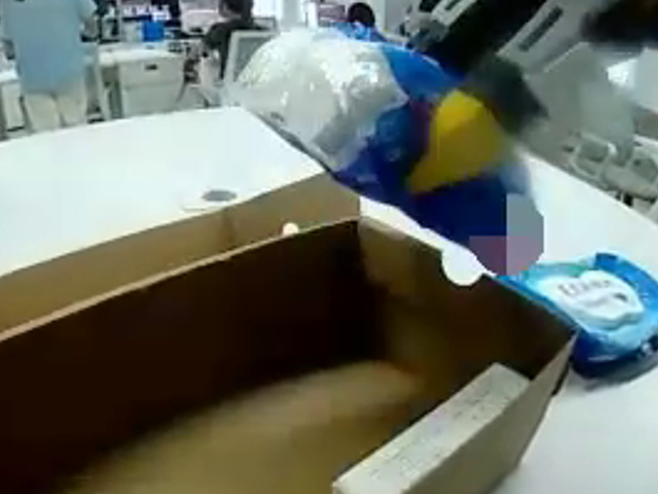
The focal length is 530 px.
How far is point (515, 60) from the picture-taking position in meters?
0.185

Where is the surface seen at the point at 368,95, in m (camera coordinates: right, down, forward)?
(0.016, -0.054, 0.180)

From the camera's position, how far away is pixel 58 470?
0.223 meters

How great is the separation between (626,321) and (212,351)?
33.4 cm

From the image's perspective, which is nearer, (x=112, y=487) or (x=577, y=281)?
(x=112, y=487)

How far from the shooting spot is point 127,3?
5191mm

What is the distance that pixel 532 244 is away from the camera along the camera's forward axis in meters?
0.247

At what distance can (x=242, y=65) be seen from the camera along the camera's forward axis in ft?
8.306

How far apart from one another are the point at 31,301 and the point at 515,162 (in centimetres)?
32.3

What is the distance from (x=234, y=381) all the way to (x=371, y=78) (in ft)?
0.637

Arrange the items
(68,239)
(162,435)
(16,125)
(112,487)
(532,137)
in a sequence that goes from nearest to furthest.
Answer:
(532,137)
(112,487)
(162,435)
(68,239)
(16,125)

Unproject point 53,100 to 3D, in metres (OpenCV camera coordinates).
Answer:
(-1.395, -0.859, 2.460)

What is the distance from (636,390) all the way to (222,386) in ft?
1.046

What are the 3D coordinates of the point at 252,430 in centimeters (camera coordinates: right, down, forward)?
(-4.1, 10.1, 27.2)

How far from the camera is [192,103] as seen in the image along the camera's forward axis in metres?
2.898

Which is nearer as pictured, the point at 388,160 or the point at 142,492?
the point at 388,160

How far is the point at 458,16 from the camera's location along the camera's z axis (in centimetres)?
22.8

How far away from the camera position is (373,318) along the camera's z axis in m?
0.338

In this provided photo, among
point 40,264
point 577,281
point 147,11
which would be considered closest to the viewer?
point 40,264

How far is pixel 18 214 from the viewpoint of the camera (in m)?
0.548

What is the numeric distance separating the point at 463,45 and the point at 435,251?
0.117m

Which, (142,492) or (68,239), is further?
(68,239)

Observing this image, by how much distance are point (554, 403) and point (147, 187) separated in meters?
0.520
